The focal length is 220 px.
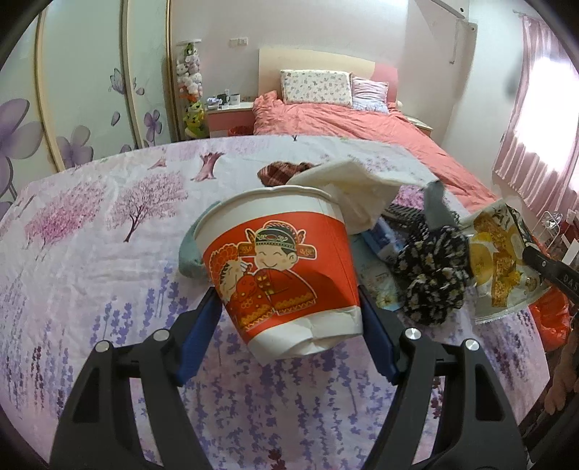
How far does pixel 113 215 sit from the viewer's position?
23.0 cm

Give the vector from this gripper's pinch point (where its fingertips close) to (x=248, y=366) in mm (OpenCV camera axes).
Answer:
(-27, 55, 2)

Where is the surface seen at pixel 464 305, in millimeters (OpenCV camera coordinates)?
(180, 71, 167)

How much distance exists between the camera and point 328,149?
392mm

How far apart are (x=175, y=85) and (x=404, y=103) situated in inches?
98.68

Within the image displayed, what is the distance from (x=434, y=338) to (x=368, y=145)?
40.5cm

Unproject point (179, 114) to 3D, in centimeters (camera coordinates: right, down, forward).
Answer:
(-108.6, -121.1, 177.8)

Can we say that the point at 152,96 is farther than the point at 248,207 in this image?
Yes

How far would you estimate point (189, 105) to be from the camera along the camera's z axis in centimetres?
167.0

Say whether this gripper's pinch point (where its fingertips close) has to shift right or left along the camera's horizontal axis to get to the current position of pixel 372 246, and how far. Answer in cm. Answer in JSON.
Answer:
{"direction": "right", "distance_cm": 7.1}

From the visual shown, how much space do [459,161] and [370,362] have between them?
10.716 feet

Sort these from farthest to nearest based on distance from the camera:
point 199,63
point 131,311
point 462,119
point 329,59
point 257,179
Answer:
point 462,119 > point 329,59 > point 199,63 > point 257,179 > point 131,311

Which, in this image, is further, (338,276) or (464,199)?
(464,199)

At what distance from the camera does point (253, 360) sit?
0.136 m

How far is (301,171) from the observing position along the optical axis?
22.9 centimetres

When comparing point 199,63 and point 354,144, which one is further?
point 199,63

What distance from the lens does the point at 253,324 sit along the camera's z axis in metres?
0.088

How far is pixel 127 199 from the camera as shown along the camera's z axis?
25.5cm

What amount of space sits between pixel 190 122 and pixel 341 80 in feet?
4.831

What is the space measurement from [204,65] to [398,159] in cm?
212.3

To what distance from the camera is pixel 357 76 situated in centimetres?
172.6

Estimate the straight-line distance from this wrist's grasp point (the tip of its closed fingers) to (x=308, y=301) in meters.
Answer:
0.041

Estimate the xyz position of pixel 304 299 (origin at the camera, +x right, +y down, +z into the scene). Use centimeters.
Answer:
(0.7, 2.6, 9.1)

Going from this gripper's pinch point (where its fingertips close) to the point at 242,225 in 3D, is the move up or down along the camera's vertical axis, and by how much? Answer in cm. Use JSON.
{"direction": "up", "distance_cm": 4.0}

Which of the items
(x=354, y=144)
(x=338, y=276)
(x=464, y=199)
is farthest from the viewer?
(x=464, y=199)

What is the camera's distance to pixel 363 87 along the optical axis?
5.719 feet

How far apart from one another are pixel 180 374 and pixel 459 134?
3415 mm
